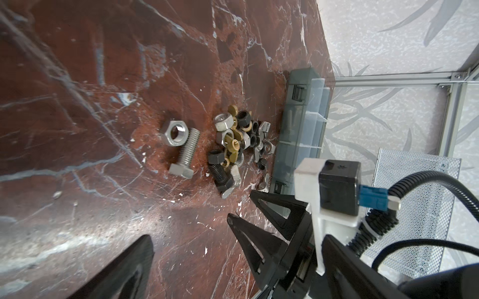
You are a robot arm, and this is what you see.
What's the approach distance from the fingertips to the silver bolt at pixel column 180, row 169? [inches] approx. 3.0 in
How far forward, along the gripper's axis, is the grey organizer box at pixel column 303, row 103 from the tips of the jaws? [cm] approx. 27.8 cm
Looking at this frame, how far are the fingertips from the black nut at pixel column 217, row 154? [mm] approx. 125 mm
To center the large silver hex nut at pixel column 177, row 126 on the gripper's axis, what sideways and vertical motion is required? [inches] left: 2.4 in, up: 1.2 in
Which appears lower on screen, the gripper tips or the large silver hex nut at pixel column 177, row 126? the gripper tips
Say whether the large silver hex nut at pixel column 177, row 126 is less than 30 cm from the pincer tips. yes
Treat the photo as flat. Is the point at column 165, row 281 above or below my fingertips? below
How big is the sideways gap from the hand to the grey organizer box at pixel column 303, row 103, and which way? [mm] right: 132 mm
